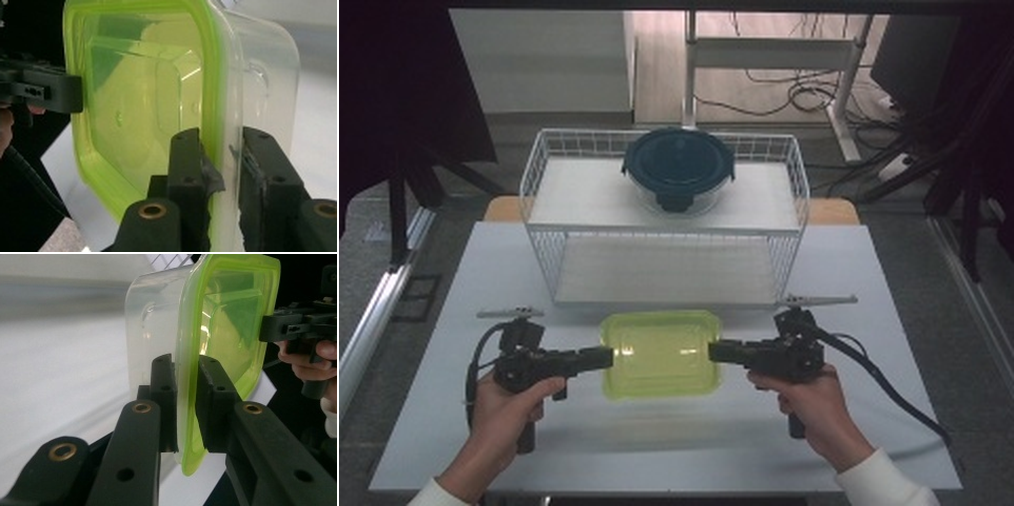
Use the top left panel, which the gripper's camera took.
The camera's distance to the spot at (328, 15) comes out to 29.2 cm.
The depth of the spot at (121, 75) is 18.4 cm.
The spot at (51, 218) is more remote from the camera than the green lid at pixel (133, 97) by 105.7 cm.
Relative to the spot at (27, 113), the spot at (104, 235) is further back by 8.5 cm.
